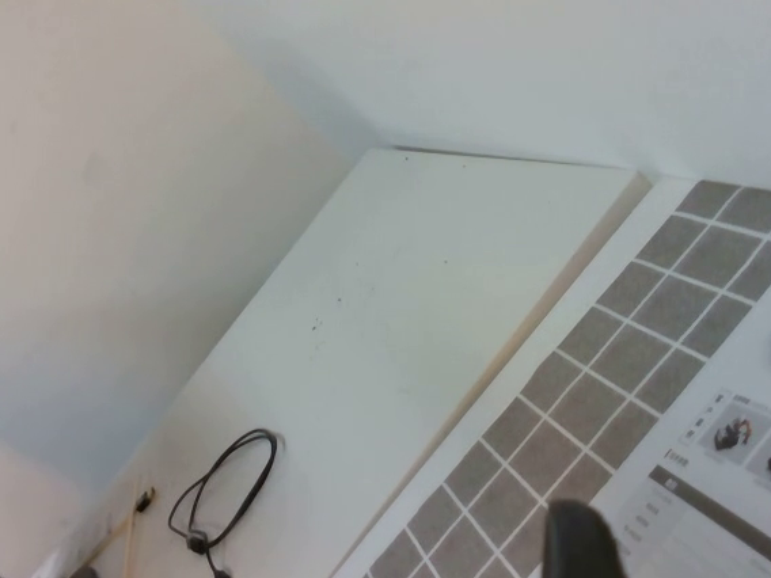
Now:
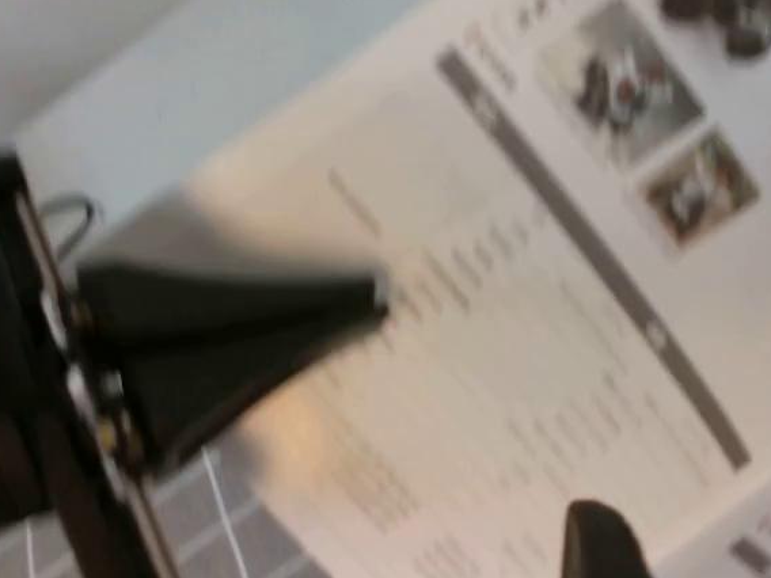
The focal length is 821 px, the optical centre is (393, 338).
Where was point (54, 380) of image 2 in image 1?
out of view
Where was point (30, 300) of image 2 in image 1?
out of view
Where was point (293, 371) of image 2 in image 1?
out of view
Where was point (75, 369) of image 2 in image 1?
out of view
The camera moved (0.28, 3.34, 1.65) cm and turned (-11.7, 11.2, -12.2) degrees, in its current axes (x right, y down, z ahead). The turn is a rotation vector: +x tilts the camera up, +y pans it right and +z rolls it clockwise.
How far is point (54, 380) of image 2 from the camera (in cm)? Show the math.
Same point in image 1: out of view, so can't triangulate
Estimated depth: about 17.4 cm
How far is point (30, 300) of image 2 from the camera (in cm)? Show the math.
Same point in image 1: out of view, so can't triangulate
Estimated depth: about 17.7 cm
